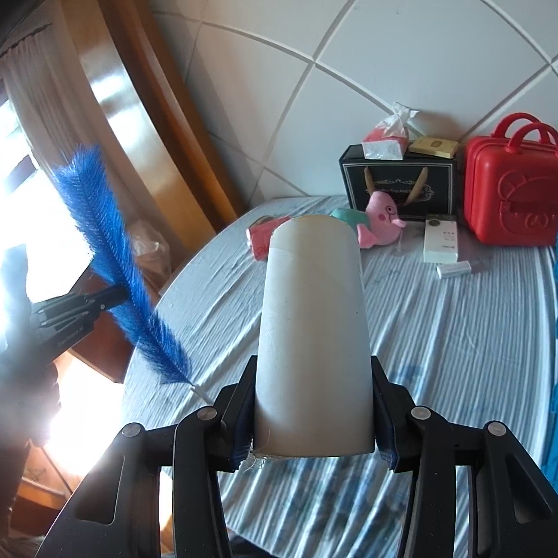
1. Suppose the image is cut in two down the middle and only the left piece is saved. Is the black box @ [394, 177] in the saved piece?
No.
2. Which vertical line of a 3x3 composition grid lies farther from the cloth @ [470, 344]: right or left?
Left.
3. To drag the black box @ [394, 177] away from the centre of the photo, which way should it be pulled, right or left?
Right.
